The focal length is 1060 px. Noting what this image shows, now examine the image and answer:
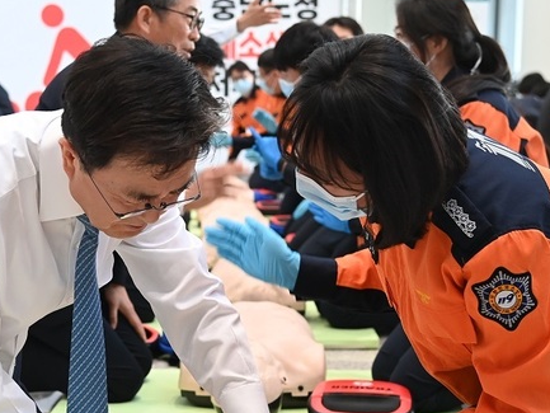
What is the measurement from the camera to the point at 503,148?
174cm

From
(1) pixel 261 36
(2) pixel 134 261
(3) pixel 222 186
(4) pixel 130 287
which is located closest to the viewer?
(2) pixel 134 261

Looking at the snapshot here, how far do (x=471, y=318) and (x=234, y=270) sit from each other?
2.42 m

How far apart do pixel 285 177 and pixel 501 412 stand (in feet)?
12.2

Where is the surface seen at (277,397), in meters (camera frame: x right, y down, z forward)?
(0.01, 0.52, 2.89)

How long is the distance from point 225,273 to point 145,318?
346 millimetres

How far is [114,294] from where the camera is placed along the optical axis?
3.09m

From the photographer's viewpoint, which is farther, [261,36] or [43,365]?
[261,36]

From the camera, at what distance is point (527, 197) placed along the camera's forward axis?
161 centimetres

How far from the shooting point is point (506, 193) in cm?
160

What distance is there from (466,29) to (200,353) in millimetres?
1479

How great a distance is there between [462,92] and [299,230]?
2053 mm

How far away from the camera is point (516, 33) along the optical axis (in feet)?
50.7

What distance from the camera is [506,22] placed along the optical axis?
1584 cm

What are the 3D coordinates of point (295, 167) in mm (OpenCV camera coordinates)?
(30, -59, 1619)

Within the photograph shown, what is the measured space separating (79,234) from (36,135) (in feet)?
0.57

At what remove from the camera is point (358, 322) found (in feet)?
13.7

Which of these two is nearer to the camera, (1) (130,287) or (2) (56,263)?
(2) (56,263)

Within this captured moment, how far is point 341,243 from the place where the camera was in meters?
4.27

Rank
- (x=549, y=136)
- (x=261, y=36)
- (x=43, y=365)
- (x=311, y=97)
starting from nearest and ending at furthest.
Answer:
(x=311, y=97), (x=43, y=365), (x=549, y=136), (x=261, y=36)

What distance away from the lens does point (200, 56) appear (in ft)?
14.4

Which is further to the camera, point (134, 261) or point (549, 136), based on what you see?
point (549, 136)

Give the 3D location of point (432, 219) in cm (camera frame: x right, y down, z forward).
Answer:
(23, 2, 161)
